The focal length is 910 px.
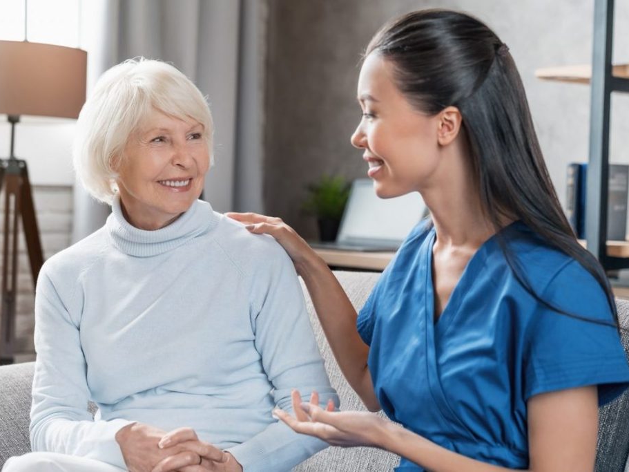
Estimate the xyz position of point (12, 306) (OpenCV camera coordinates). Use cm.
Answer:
(-95, 22, 288)

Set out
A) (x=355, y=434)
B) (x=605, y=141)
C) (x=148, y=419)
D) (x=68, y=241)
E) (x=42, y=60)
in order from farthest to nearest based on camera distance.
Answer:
(x=68, y=241) > (x=42, y=60) > (x=605, y=141) > (x=148, y=419) > (x=355, y=434)

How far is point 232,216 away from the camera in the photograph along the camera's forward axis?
5.31 feet

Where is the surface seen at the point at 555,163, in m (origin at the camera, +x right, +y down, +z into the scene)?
(0.86, -0.26, 3.22)

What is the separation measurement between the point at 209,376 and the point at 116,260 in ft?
0.85

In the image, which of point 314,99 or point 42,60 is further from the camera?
point 314,99

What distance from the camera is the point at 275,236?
1.55 meters

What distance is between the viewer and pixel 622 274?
9.80 feet

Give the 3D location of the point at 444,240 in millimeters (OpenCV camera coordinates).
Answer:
(185, 6, 1288)

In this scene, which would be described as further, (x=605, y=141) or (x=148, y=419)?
(x=605, y=141)

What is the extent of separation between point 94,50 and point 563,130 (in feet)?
5.68

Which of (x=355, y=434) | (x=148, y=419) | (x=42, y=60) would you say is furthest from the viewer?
(x=42, y=60)

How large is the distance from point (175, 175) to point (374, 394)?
1.58 feet

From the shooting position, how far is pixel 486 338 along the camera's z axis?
1131mm

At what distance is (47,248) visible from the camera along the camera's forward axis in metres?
3.48

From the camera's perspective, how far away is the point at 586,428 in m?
1.06

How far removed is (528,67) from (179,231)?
211 centimetres

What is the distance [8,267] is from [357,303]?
6.49 ft

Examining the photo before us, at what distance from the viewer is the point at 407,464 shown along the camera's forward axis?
49.0 inches

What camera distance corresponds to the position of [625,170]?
2414 mm

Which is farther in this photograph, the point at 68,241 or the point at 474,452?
the point at 68,241

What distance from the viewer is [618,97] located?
9.89ft

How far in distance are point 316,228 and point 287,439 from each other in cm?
270
